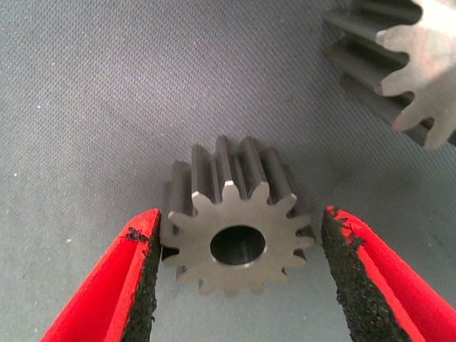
Quick check: the gear @ [242, 237] wider than 50 mm?
1) No 2) Yes
1)
